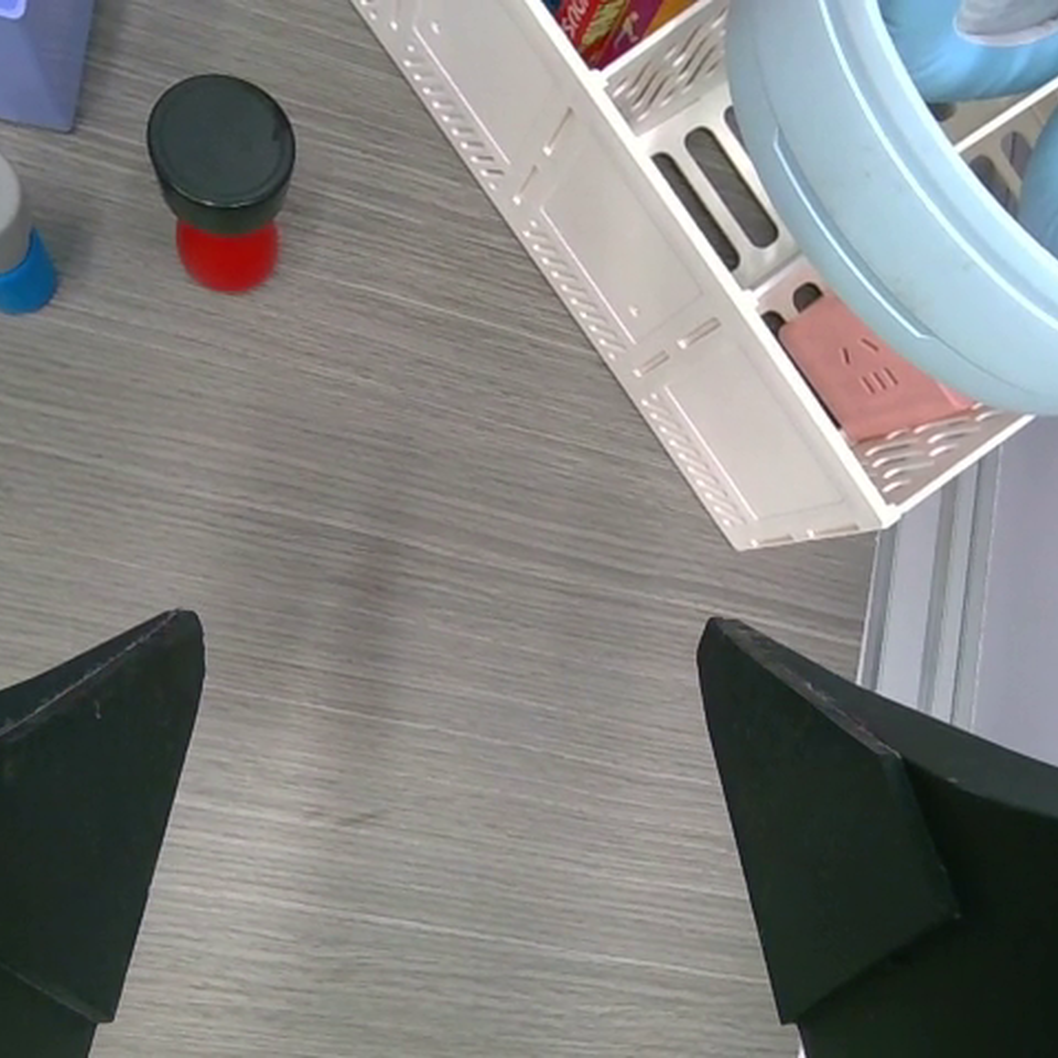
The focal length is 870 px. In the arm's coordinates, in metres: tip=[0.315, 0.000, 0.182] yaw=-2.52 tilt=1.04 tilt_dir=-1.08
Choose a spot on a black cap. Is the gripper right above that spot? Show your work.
Black cap: pixel (221, 137)
Going straight down, the gripper lands at: (351, 646)
Offset right in the image ≈ -0.049 m
Offset up in the image ≈ 0.142 m
Image right, in the arm's axes = (cos(yaw), sin(yaw)) = (cos(-2.52), sin(-2.52)) = (-0.813, -0.582)
Image up, in the arm's axes = (-sin(yaw), cos(yaw)) = (0.582, -0.813)
Move = offset right × image right + offset up × image up = -0.049 × (-0.813, -0.582) + 0.142 × (0.582, -0.813) = (0.122, -0.087) m
Target = tip + move = (0.315, 0.000) + (0.122, -0.087) = (0.437, -0.087) m
Distance to move = √(0.122² + (-0.087)²) = 0.150 m
Lined up (within 0.02 m)? 0.150 ≥ 0.02, so no
